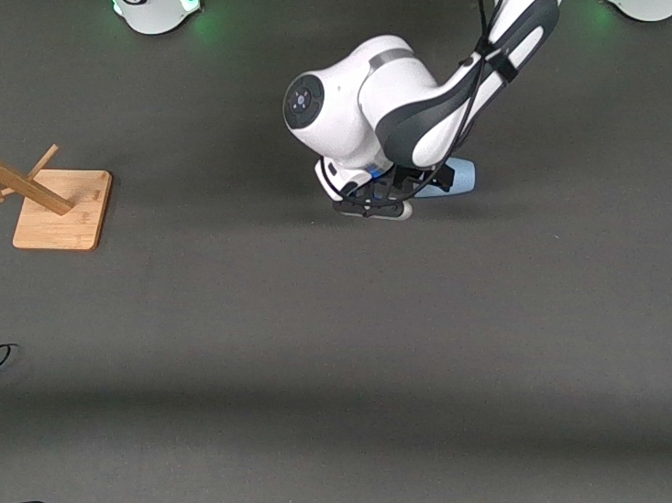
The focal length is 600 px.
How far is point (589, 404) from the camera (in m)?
0.976
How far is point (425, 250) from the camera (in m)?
1.080
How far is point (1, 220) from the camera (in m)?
1.134
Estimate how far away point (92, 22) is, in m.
1.289
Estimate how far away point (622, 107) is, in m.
1.162
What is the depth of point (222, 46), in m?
1.246
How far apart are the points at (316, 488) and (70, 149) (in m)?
0.794
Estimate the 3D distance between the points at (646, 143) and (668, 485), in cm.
59.0
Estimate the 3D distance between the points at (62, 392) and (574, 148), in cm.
100.6
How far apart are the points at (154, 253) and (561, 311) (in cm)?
73.5
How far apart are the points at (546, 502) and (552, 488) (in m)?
0.022
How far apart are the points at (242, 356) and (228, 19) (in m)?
0.702
